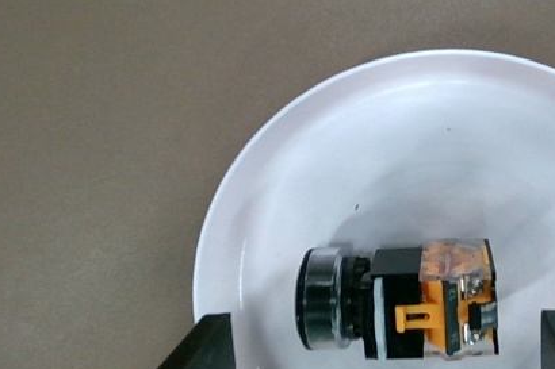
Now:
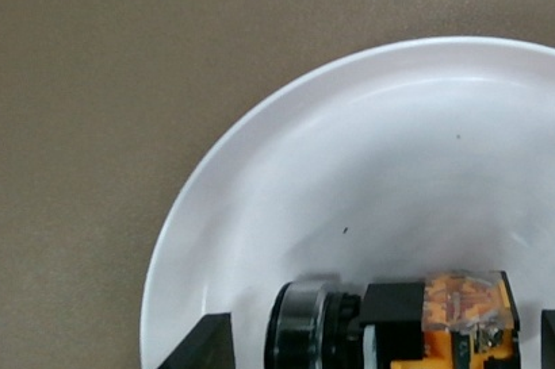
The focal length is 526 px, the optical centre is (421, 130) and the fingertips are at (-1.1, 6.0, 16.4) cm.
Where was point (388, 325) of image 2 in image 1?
[392, 277]
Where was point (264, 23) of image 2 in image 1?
[288, 38]
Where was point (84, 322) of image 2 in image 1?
[142, 285]
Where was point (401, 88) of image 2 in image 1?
[401, 90]
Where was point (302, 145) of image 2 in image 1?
[321, 138]
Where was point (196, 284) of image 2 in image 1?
[238, 250]
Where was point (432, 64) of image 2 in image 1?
[426, 71]
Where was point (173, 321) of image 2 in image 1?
[219, 281]
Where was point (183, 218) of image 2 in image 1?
[226, 199]
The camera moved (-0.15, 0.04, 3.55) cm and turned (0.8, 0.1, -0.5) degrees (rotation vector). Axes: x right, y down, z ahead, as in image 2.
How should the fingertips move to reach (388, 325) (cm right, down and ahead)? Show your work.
In image 1: (392, 277)
Lens distortion: small
With the camera's turn undone = (392, 277) rotated by (-0.8, -0.1, 0.5) degrees = (390, 285)
Disparity in y = 285 - 325 = -40 px
Pixels from centre = 285 - 130 = 155 px
Depth = (focal length × move down - pixels from centre × move ahead) / disparity = (526 × 0.04 - 155 × 3.55) / (-40) = (21.04 - 550.25) / (-40) = -529.21 / (-40) = 13.2 cm
Right of the camera = (x - centre x) × depth / focal length = (388 - 421) × 13.2 / 526 = -0.8 cm
Down from the camera = (y - centre y) × depth / focal length = (325 - 130) × 13.2 / 526 = 4.9 cm
From the fingertips = (right, down, depth) - fingertips = (-0.8, 4.9, 13.2) - (-1.1, 6.0, 16.4) = (0.3, -1.1, -3.2) cm
Would the fingertips close on that exact spot? maybe
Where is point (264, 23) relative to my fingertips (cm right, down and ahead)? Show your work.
In image 1: (288, 38)
Lens distortion: small
With the camera's turn undone = (288, 38) rotated by (-0.8, -0.1, 0.5) degrees = (288, 44)
Disparity in x = 288 - 264 = 24 px
Pixels from centre = 288 - 421 = -133 px
Depth = (focal length × move right - pixels from centre × move ahead) / disparity = (526 × (-0.15) - (-133) × 3.55) / 24 = (-78.9 - (-472.15)) / 24 = 393.25 / 24 = 16.4 cm
Right of the camera = (x - centre x) × depth / focal length = (264 - 421) × 16.4 / 526 = -4.9 cm
Down from the camera = (y - centre y) × depth / focal length = (23 - 130) × 16.4 / 526 = -3.3 cm
From the fingertips = (right, down, depth) - fingertips = (-4.9, -3.3, 16.4) - (-1.1, 6.0, 16.4) = (-3.8, -9.3, 0.0) cm
Would the fingertips close on that exact spot? no
